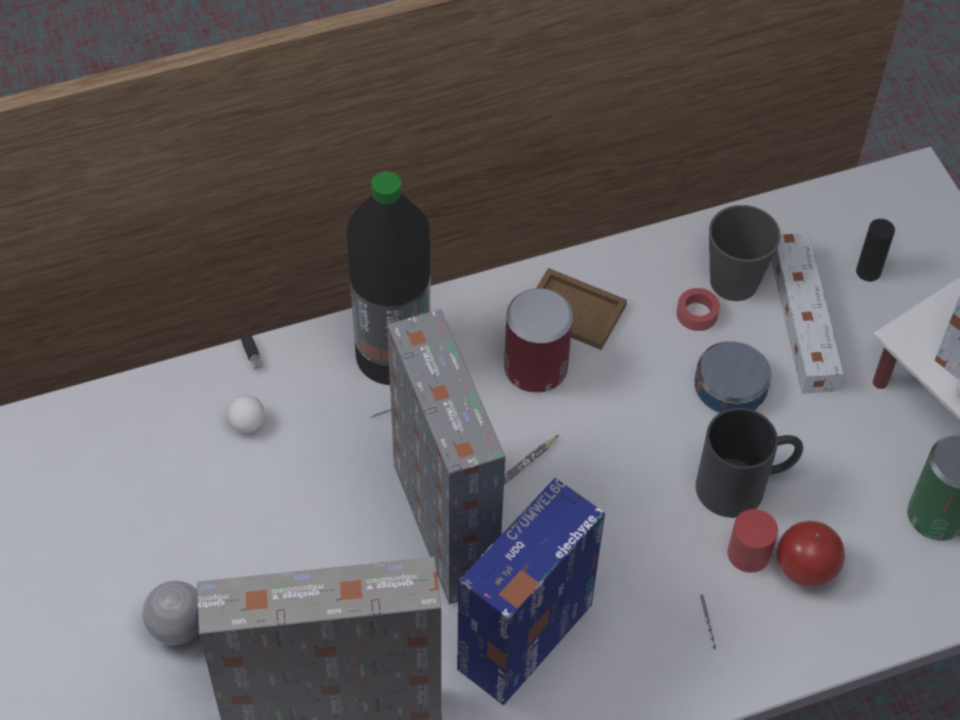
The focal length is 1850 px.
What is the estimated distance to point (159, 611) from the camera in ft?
6.210

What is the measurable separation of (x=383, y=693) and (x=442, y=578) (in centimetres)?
20.4

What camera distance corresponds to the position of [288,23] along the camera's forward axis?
141.63 inches

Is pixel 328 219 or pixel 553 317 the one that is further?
pixel 328 219

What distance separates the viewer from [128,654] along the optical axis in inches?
76.11

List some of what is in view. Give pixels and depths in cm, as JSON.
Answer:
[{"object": "tray", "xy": [587, 307], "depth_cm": 218.9}, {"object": "plug", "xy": [251, 351], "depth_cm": 213.3}]

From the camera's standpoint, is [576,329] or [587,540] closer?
[587,540]

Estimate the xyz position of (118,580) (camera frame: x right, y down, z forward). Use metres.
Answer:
(-0.387, 0.236, 1.981)

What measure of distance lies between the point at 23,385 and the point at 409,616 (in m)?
0.871

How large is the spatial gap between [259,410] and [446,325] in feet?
1.059

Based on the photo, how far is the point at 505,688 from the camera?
6.145ft

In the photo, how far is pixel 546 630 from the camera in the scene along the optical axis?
1.876m

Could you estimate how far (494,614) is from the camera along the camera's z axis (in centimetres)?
175.7

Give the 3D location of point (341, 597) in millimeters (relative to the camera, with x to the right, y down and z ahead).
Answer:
(-124, 212, 1653)

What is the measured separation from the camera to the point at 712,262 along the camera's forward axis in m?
2.163

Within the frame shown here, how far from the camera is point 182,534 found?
2014 mm

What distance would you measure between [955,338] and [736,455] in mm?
270

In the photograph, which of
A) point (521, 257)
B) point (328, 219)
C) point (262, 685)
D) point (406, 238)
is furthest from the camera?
point (521, 257)
